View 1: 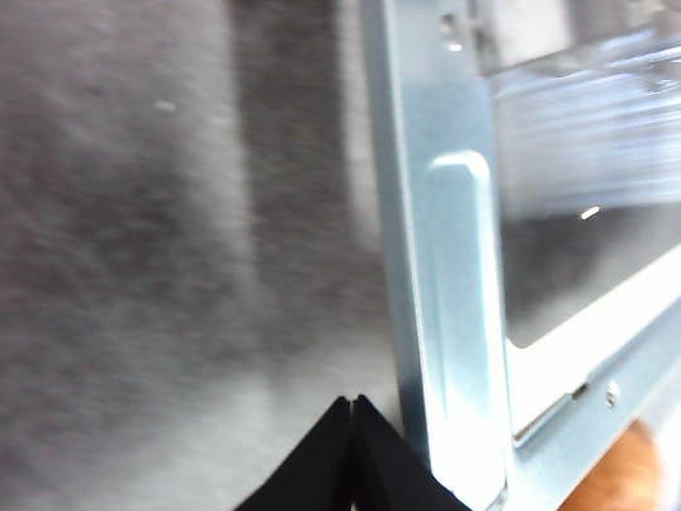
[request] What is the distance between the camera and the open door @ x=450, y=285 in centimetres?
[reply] The camera is 12cm from the open door @ x=450, y=285.
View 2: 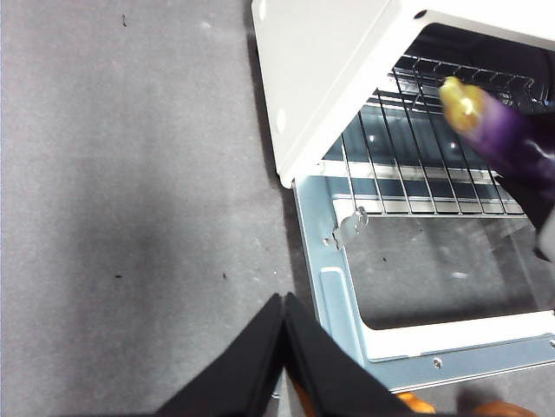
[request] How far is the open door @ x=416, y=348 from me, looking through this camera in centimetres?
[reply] 28cm from the camera.
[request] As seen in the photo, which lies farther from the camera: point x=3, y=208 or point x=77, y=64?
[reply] Farther: point x=77, y=64
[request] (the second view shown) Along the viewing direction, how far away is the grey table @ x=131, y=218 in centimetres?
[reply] It's 30cm away.
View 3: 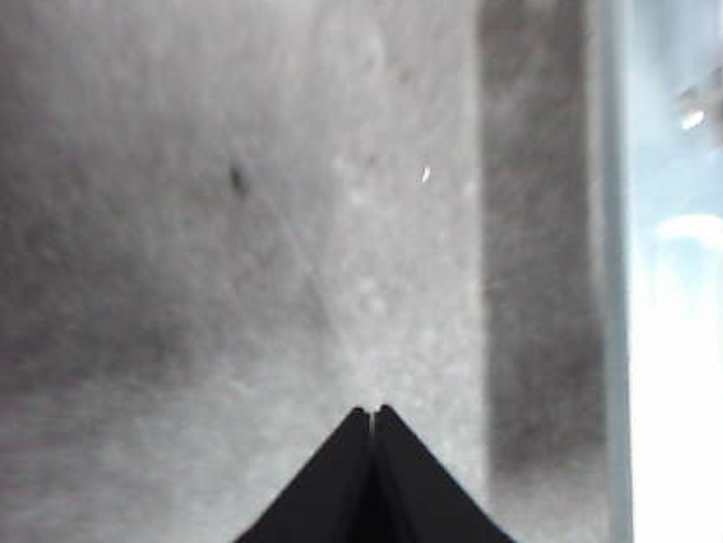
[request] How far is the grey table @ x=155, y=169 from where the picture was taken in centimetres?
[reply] About 14cm.
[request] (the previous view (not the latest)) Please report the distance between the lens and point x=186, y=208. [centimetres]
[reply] 31cm from the camera.
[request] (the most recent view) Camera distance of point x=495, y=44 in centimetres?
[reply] Roughly 17cm from the viewpoint.
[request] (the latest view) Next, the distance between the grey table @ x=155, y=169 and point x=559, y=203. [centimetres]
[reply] Looks like 9cm.
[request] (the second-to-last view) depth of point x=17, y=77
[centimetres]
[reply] The depth is 32cm.
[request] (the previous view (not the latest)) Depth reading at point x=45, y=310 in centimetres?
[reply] I'd say 25cm.
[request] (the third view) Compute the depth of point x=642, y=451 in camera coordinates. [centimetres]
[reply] Looks like 14cm.
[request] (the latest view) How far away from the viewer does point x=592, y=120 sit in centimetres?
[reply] About 19cm from the camera.
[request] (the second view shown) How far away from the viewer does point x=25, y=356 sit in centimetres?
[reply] Roughly 24cm from the viewpoint.
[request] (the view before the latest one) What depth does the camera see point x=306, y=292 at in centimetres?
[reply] About 32cm.
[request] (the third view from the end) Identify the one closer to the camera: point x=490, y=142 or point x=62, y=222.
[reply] Point x=62, y=222 is in front.
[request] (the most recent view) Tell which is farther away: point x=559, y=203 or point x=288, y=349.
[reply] Point x=559, y=203 is farther.
